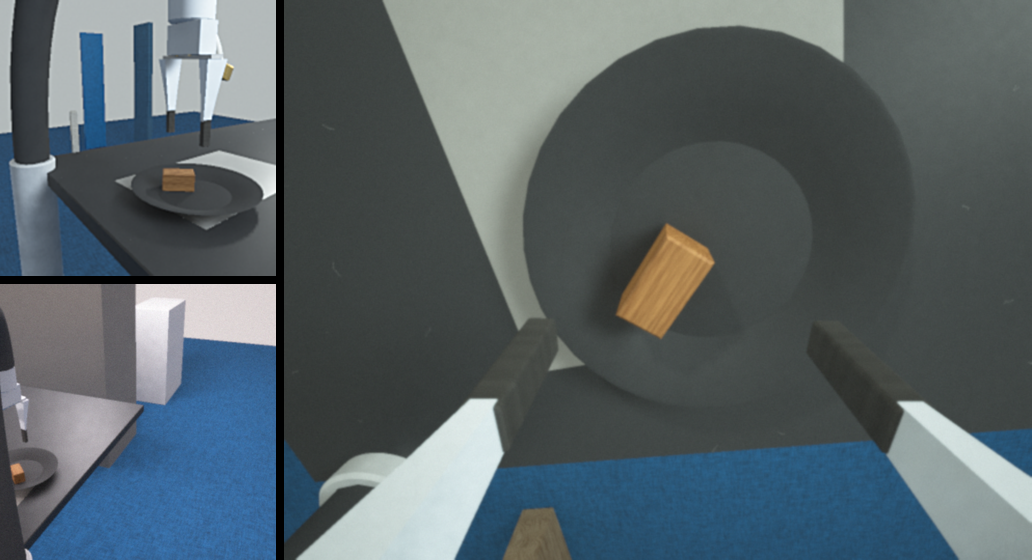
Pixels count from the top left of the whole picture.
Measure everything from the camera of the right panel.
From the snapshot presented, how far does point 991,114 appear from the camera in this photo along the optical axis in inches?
6.45

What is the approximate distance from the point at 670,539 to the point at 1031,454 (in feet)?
5.065

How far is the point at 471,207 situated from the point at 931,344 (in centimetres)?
30.7

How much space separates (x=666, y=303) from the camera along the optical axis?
0.167 m

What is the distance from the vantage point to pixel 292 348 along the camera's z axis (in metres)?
0.224

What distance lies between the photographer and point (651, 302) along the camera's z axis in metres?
0.167

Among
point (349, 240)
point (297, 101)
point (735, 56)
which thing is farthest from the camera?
point (349, 240)

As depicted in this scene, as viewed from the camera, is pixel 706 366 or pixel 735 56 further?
pixel 706 366

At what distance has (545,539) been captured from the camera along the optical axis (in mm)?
1321

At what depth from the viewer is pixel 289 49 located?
16.0cm

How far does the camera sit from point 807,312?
196mm

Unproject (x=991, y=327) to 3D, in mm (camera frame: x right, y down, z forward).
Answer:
(219, 31, 208)

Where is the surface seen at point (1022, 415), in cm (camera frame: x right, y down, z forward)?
(26.9, 10.0, 23.3)

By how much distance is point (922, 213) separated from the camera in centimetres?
18.3

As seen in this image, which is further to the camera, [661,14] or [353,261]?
[353,261]

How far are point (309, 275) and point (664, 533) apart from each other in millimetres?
1760

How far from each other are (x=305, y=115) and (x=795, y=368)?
1.033 feet
